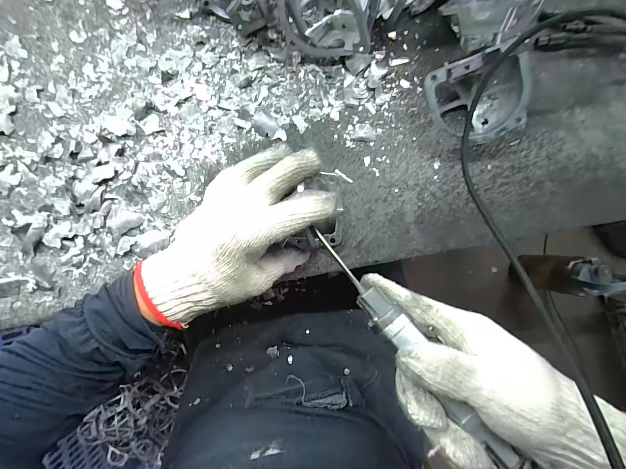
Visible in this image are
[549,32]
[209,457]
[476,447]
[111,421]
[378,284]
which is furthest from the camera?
[111,421]

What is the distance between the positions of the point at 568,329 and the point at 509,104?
118.5 centimetres

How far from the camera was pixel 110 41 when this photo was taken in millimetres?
328

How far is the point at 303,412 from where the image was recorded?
316 mm

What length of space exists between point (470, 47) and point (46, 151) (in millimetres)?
459

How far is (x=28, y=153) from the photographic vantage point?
1.060ft

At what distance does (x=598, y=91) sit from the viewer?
1.046ft

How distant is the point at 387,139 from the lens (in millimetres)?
320

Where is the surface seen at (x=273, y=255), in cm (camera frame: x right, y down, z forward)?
(-3.7, 2.0, 28.1)

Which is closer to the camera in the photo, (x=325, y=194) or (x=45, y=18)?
(x=325, y=194)

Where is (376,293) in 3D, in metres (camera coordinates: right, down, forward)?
(0.051, 0.048, 0.243)

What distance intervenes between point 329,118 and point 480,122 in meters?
0.154

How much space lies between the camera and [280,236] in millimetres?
246

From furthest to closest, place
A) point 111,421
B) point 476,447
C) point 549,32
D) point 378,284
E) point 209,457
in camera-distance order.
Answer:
1. point 111,421
2. point 549,32
3. point 209,457
4. point 378,284
5. point 476,447

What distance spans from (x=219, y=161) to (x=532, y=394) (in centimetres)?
32.5

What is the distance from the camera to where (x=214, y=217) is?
0.863ft

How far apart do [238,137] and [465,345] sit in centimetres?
28.5

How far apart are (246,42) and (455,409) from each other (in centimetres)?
39.0

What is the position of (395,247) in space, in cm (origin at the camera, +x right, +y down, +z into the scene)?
(8.7, 1.3, 31.5)

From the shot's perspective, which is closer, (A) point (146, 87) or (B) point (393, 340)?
(B) point (393, 340)

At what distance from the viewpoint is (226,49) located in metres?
0.326

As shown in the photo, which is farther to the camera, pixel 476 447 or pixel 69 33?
pixel 69 33

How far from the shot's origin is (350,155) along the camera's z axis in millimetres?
320
